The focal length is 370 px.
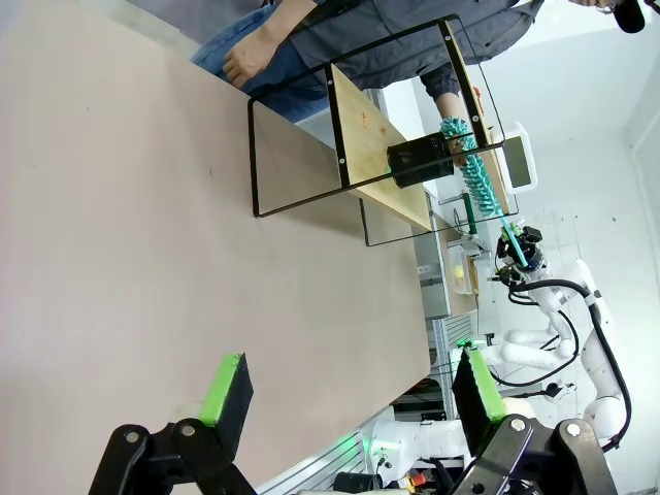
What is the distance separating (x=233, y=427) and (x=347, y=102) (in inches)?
19.62

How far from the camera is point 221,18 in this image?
186.7 cm

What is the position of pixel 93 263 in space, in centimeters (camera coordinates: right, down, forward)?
(-22.9, 1.0, 31.2)

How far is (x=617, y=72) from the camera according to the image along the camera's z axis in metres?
2.05

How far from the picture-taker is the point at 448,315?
196.7 centimetres

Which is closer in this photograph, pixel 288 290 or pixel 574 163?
pixel 288 290

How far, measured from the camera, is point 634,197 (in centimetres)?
269.1

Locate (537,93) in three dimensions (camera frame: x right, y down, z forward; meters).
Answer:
(1.682, -1.293, 2.509)

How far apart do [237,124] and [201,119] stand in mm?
79

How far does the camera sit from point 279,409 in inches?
19.85

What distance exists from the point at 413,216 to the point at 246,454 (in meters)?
0.51

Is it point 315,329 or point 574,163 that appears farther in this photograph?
point 574,163

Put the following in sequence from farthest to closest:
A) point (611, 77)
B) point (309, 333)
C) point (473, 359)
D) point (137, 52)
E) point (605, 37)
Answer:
point (611, 77) → point (605, 37) → point (309, 333) → point (137, 52) → point (473, 359)

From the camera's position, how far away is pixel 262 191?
575 mm

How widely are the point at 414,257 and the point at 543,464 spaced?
1130mm

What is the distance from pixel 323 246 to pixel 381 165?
0.20 m

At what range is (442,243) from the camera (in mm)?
2048

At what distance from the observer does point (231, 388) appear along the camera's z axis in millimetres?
116

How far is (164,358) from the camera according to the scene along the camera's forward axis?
0.36 meters

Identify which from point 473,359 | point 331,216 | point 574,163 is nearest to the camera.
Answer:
point 473,359

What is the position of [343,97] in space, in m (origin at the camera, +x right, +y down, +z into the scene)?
(0.020, -0.227, 0.513)

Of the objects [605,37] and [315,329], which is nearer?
[315,329]

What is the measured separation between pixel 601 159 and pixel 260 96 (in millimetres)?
3699
